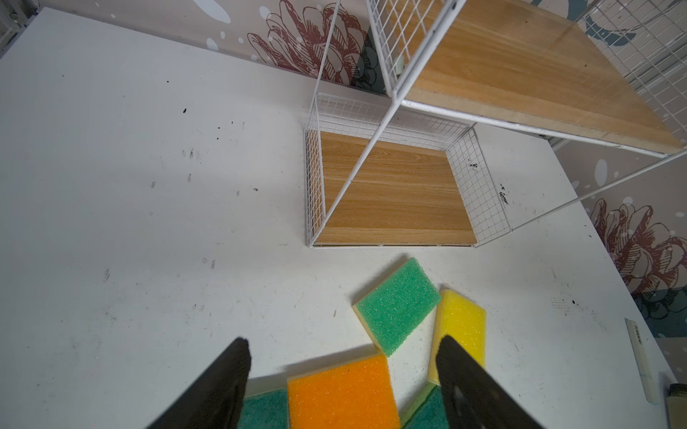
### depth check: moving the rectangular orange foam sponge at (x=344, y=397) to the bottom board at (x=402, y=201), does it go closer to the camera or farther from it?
farther

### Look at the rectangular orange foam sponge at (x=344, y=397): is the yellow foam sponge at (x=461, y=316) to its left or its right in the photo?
right

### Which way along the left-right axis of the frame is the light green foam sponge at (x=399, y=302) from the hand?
right

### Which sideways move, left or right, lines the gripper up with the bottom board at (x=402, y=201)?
right

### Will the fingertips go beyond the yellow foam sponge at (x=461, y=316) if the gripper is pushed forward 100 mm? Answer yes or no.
No

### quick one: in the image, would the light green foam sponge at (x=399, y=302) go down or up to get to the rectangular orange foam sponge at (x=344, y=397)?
down

